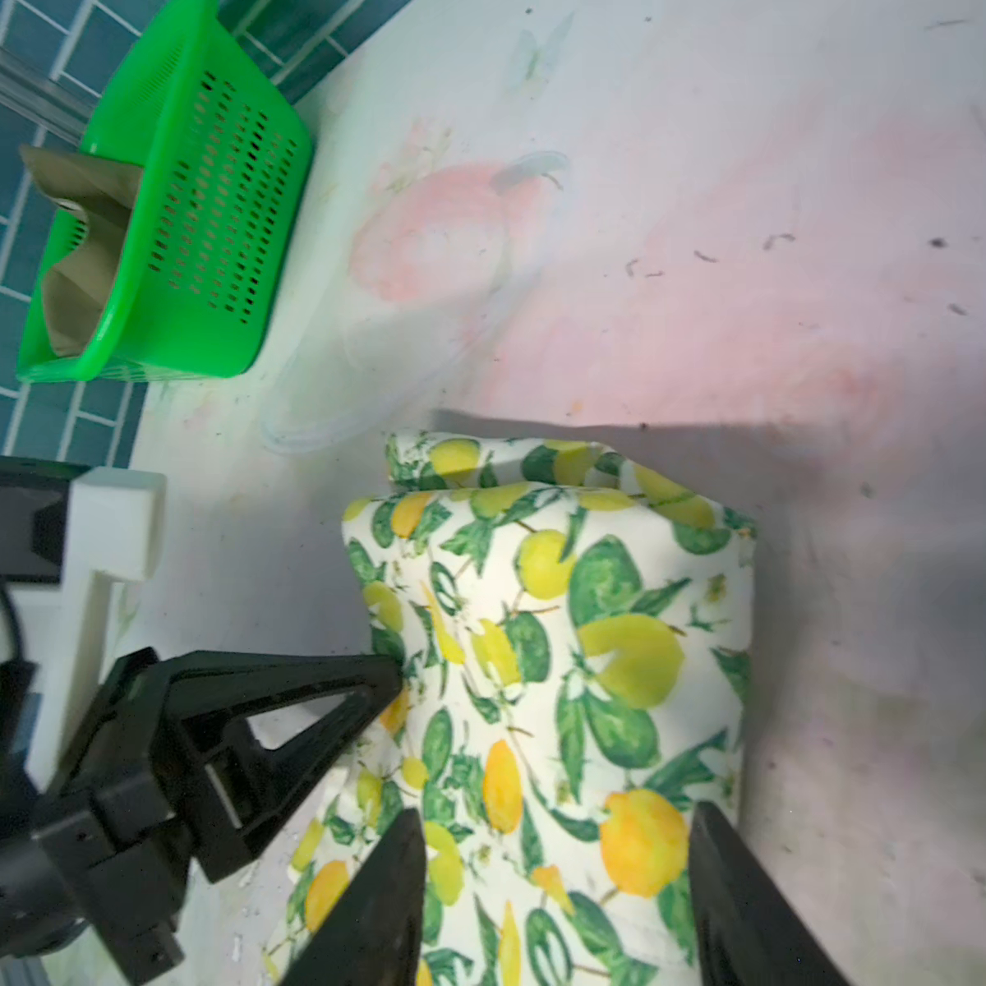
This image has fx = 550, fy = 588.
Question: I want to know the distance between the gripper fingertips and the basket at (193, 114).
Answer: Roughly 0.448 m.

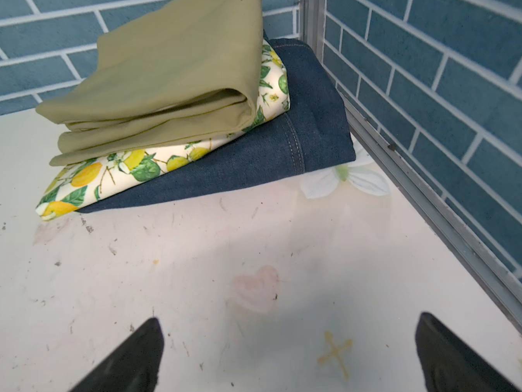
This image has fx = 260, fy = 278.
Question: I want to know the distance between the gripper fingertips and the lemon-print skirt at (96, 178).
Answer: Roughly 0.186 m.

